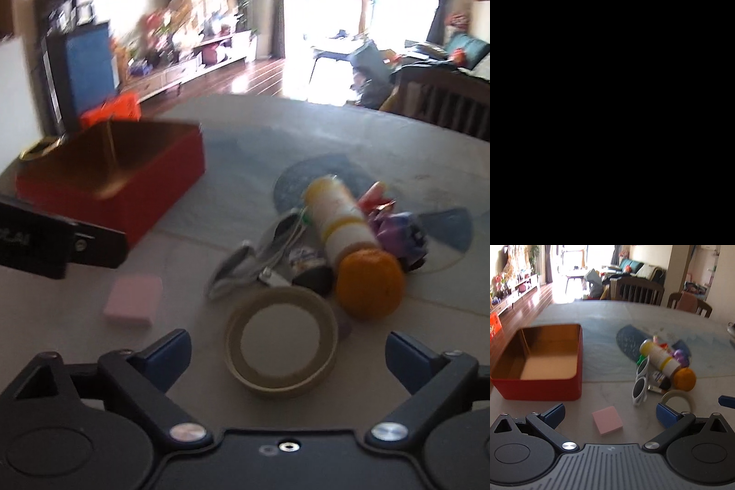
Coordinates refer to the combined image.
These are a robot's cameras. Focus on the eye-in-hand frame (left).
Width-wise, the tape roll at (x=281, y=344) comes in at 7 centimetres.
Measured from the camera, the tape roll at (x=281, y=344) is 20 centimetres away.
